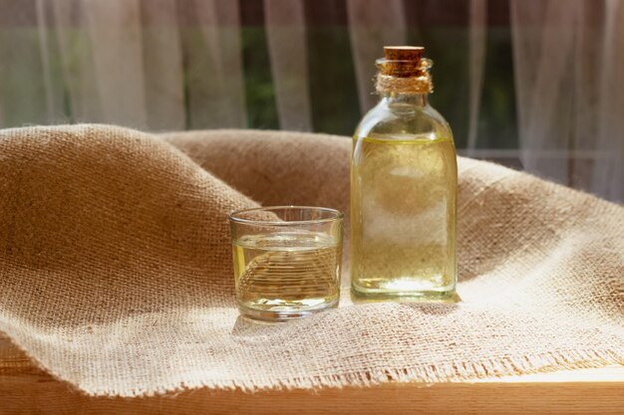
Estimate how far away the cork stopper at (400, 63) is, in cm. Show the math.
Opposite edges: (376, 64), (422, 63)
True size ≈ 3.2 cm
Apparent size = sqrt((422 - 376)^2 + (64 - 63)^2) = 46 px
Focal length ≈ 1730 px
Depth = focal length * true size / apparent size = 1730 * 3.2 / 46 = 120.3 cm
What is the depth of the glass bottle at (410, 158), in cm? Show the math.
Opposite edges: (402, 46), (402, 300)
True size ≈ 18.0 cm
Apparent size = 300 - 46 = 254 px
Depth = focal length * true size / apparent size = 1730 * 18.0 / 254 = 122.6 cm
